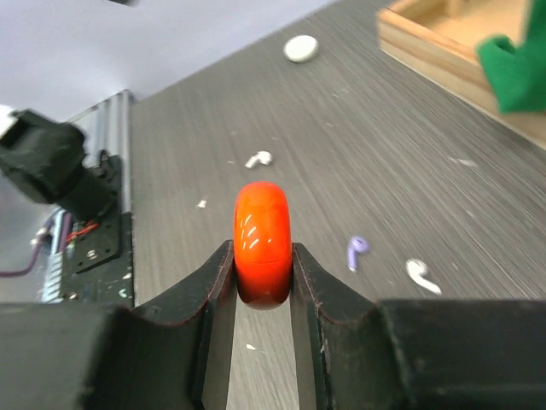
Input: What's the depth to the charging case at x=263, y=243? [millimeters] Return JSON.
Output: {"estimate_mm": 110}
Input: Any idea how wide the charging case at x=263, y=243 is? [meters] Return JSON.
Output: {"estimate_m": 0.020}
